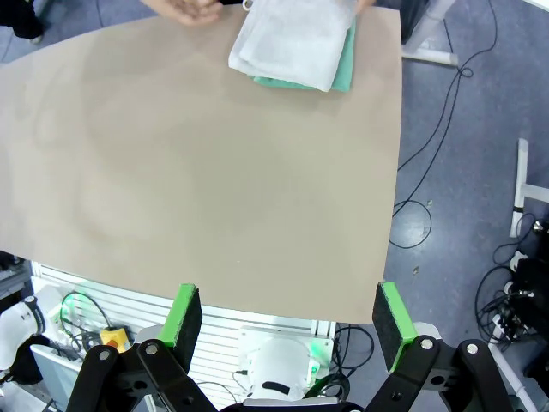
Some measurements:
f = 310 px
Operator: Which is nearer to the camera, would you say: the surface at x=227, y=247 or the surface at x=533, y=303? Answer in JSON.
Robot: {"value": "surface at x=227, y=247"}
Operator: At what distance from the camera does the surface at x=154, y=182 appear? Answer in millimeters. Answer in JSON.
Robot: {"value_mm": 586}
Operator: farther from camera: the surface at x=57, y=139 or the surface at x=241, y=399? Answer in JSON.
Robot: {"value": "surface at x=241, y=399"}
Operator: Check which of the surface at x=254, y=130 and the surface at x=425, y=26 is farther from the camera. Answer in JSON.
Robot: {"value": "surface at x=425, y=26"}
